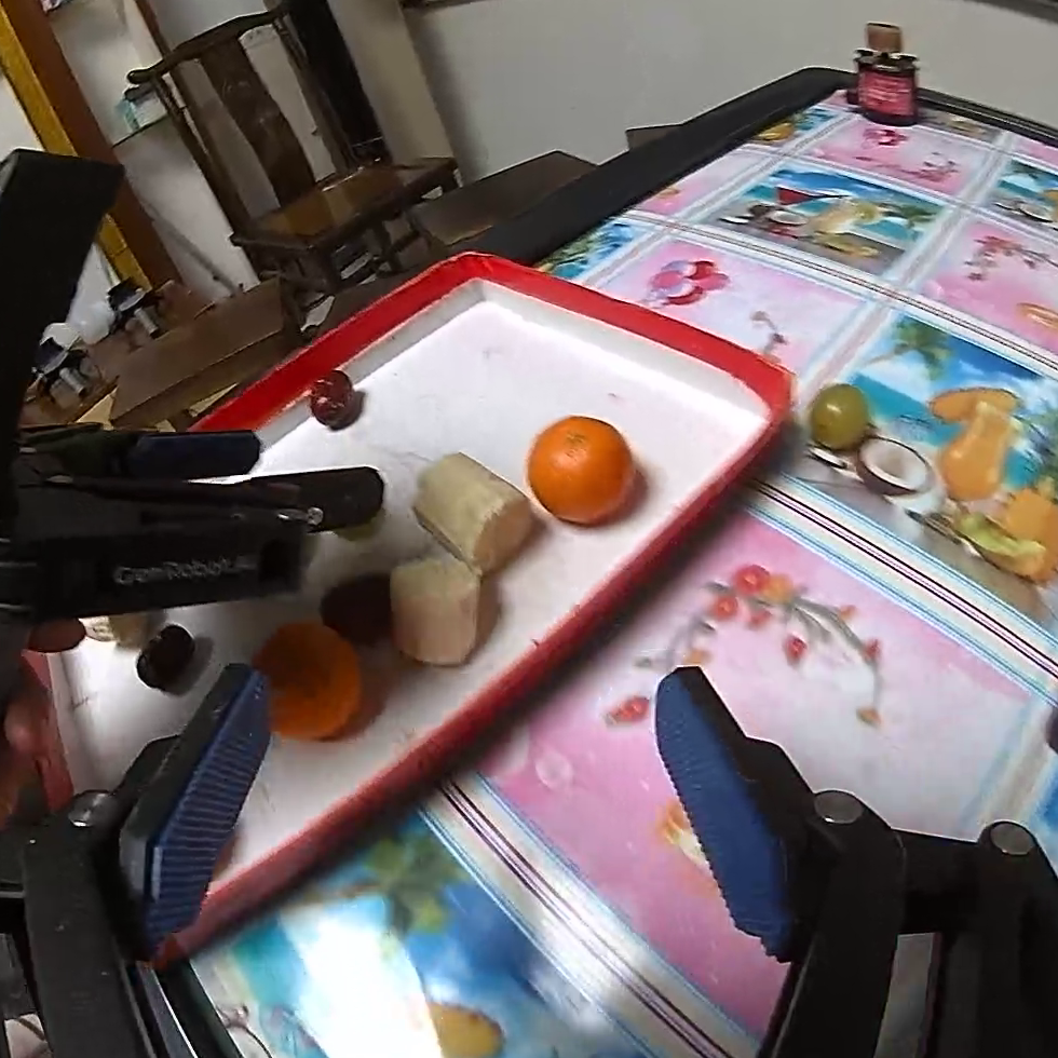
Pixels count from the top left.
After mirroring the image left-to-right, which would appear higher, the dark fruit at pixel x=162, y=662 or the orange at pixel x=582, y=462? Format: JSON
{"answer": "the orange"}
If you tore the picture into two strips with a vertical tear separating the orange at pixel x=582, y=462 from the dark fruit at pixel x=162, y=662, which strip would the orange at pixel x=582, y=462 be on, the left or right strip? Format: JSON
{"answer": "right"}
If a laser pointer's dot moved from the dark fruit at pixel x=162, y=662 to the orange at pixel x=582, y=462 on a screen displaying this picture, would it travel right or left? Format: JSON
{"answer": "right"}
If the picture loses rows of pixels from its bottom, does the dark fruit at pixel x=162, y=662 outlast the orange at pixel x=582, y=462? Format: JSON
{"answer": "no"}
